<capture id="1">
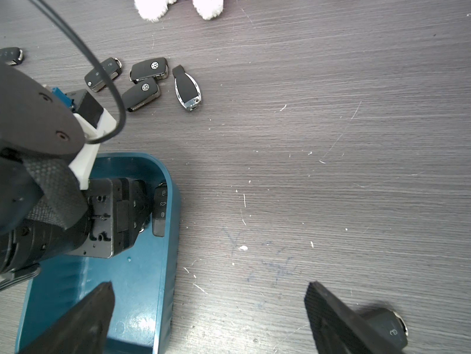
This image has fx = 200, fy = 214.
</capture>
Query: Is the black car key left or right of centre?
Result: left
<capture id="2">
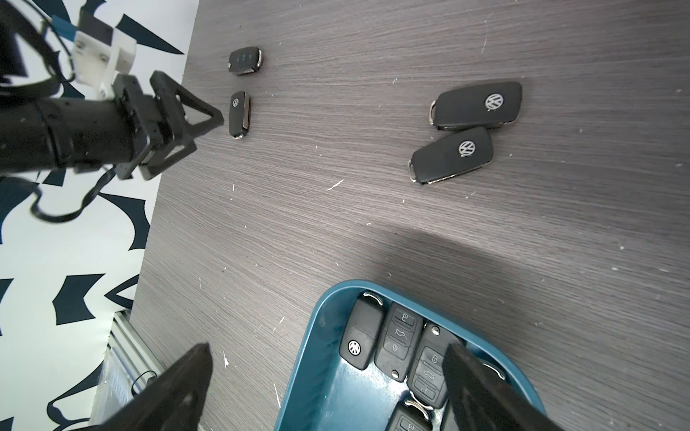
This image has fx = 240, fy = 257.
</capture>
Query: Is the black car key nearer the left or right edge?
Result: right
